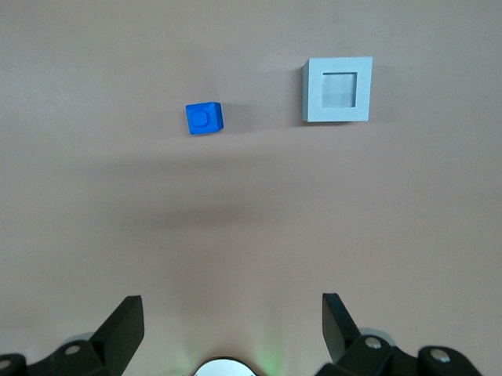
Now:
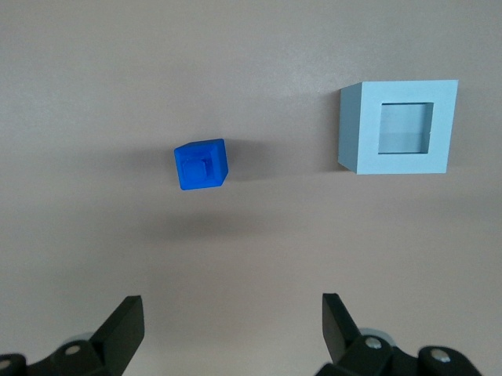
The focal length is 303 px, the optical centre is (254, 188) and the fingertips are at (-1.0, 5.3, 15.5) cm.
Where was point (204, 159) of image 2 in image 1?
[206, 112]
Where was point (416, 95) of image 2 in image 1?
[345, 67]
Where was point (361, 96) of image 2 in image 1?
[309, 68]
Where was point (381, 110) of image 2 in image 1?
[323, 77]
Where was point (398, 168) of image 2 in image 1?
[335, 117]
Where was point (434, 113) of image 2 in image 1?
[358, 79]
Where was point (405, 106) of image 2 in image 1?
[341, 75]
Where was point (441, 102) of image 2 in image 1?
[362, 72]
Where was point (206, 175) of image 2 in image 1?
[207, 123]
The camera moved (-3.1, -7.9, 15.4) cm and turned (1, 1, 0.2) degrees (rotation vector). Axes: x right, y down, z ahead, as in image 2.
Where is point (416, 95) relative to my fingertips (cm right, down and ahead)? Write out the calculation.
Match in image 1: (345, 67)
Lens distortion: small
Corrected for the turn = (345, 67) rotated by (-1, -1, -0.2) degrees = (338, 73)
Shift in x = 338 - 416 = -78 px
Pixels from centre = 338 - 254 = 84 px
Depth = (focal length * move right - pixels from centre * move ahead) / shift = (303 * (-3.1) - 84 * 15.4) / (-78) = (-939.3 - 1293.6) / (-78) = -2232.9 / (-78) = 28.6 cm
Right of the camera ~ 15.4 cm
Down from the camera ~ -8.9 cm
Offset = (right, down, depth) - fingertips = (15.4, -8.9, 28.6) - (-1.0, 5.3, 15.5) = (16.4, -14.2, 13.1) cm
Between the fingers? no
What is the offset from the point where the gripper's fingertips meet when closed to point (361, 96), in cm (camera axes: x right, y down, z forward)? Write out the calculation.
Match in image 1: (309, 68)
Lens distortion: small
Corrected for the turn = (309, 68) rotated by (-1, -1, -0.2) degrees = (303, 74)
Shift in x = 303 - 361 = -58 px
Pixels from centre = 303 - 254 = 49 px
Depth = (focal length * move right - pixels from centre * move ahead) / shift = (303 * (-3.1) - 49 * 15.4) / (-58) = (-939.3 - 754.6) / (-58) = -1693.9 / (-58) = 29.2 cm
Right of the camera = (x - centre x) * depth / focal length = (361 - 254) * 29.2 / 303 = 10.3 cm
Down from the camera = (y - centre y) * depth / focal length = (96 - 188) * 29.2 / 303 = -8.9 cm
Offset = (right, down, depth) - fingertips = (10.3, -8.9, 29.2) - (-1.0, 5.3, 15.5) = (11.3, -14.2, 13.7) cm
Between the fingers? no
